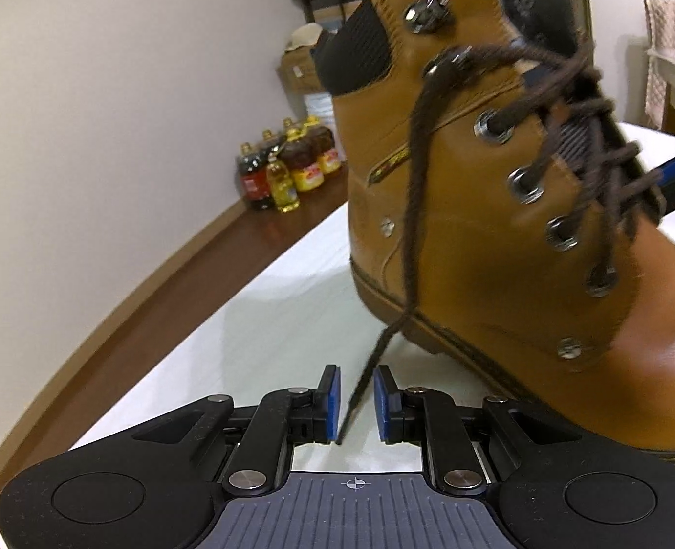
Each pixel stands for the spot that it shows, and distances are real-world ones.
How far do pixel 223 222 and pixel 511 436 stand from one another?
6.708ft

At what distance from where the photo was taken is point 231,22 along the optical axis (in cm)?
162.7

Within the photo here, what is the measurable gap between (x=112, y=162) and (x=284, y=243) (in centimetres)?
91.2

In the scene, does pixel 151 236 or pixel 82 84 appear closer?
pixel 82 84

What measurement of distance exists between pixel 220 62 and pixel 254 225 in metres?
0.936

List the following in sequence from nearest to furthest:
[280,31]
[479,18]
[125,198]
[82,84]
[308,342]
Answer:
[479,18] → [308,342] → [82,84] → [125,198] → [280,31]

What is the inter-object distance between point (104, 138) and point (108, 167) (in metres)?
0.135

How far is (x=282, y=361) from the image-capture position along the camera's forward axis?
0.723ft

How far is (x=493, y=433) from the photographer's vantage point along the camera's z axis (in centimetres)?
7.4

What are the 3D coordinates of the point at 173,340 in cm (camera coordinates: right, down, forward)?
(-68.6, 27.0, 140.8)

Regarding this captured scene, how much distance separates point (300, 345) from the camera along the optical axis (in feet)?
0.749

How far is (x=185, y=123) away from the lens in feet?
5.336

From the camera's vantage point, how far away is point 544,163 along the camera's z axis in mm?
98

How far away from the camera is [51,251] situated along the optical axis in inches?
47.97

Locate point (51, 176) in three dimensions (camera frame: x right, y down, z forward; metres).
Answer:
(-1.198, -0.417, 1.142)

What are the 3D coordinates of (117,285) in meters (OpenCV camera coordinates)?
(-1.060, 0.046, 1.538)

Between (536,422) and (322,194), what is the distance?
1990 mm

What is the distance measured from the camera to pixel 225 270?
167.9 centimetres

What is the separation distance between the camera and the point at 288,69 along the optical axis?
1.927 m

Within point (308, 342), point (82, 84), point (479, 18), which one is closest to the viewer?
point (479, 18)

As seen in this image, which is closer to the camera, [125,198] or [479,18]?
[479,18]

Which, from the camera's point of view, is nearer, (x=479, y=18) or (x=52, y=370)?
(x=479, y=18)

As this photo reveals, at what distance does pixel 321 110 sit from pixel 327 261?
6.587 feet
